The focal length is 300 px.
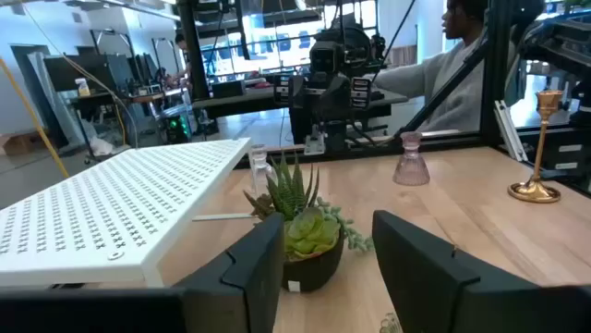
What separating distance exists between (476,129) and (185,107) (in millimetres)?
5107

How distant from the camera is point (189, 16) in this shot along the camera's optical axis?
3.516 feet

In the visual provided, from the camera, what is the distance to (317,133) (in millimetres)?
899

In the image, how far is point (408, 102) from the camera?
111.5cm

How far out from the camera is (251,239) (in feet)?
0.269

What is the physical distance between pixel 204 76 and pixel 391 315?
3.475 feet

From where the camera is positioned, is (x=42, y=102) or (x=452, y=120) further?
(x=42, y=102)

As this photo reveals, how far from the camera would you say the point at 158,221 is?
23.9 centimetres

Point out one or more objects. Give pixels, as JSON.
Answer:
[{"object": "person", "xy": [443, 64]}]

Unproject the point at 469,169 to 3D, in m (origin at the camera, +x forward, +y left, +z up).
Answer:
(0.591, -0.342, -0.001)

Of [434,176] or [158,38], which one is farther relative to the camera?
[158,38]

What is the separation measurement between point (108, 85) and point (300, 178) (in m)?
4.643

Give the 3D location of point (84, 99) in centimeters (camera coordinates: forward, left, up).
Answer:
(387.9, 279.5, 91.6)

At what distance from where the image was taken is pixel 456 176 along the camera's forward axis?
57.1 cm

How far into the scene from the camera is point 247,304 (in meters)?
0.060

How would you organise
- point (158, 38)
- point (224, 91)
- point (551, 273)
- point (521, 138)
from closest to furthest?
point (551, 273), point (521, 138), point (224, 91), point (158, 38)

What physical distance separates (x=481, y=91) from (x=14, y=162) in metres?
6.331

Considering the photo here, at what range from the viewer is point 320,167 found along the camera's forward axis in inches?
27.79
